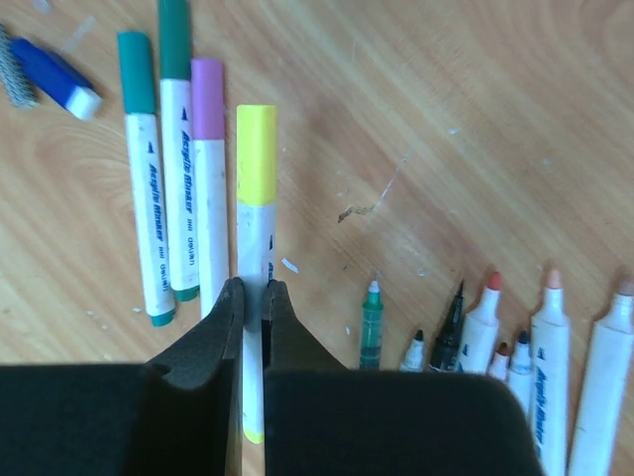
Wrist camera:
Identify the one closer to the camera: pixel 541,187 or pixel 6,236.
pixel 541,187

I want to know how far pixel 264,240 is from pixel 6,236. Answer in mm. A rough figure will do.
approximately 149 millimetres

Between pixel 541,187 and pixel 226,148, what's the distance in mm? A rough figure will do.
approximately 123 millimetres

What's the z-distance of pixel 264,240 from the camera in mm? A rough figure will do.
approximately 134 millimetres

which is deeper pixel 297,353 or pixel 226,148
pixel 226,148

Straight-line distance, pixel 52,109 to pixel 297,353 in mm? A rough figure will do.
approximately 166 millimetres

